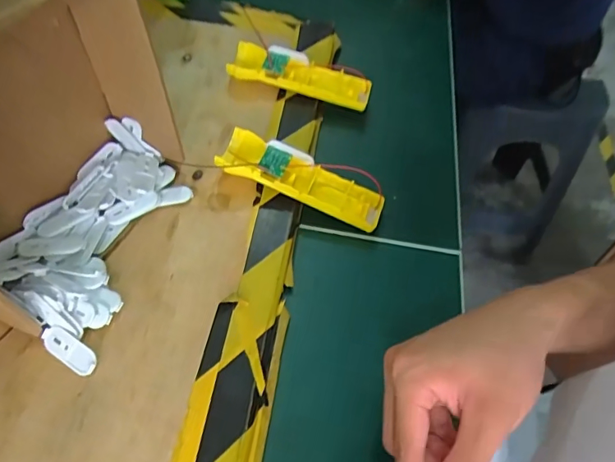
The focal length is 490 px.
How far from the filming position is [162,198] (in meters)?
0.445

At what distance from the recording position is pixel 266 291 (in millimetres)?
404

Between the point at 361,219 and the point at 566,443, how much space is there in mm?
235

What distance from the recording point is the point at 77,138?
46.0cm

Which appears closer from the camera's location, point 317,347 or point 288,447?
point 288,447

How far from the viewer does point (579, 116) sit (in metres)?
1.155

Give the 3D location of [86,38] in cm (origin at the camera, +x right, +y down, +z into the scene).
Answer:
(-17.6, -15.4, 38.8)

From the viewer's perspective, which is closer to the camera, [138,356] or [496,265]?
[138,356]

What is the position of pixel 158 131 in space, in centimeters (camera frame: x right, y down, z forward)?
(-13.6, -9.1, 44.3)

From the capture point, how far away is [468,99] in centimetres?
103.5

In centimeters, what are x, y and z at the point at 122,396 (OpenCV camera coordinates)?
(-13.3, 11.9, 34.9)

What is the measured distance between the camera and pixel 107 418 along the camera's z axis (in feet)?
1.114

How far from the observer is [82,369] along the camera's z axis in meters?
0.353

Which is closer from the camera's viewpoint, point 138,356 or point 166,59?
point 138,356

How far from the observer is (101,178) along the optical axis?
43.9cm

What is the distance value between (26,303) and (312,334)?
219 mm

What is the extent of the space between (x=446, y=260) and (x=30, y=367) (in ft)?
1.187

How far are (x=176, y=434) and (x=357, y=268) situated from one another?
209 mm

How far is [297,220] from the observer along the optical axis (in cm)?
45.3

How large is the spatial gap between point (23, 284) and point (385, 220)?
31.3 cm

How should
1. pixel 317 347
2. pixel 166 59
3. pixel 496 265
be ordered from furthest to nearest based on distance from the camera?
1. pixel 496 265
2. pixel 166 59
3. pixel 317 347

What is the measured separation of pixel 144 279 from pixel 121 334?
50mm

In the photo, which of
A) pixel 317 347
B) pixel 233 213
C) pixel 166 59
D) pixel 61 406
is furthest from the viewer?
pixel 166 59
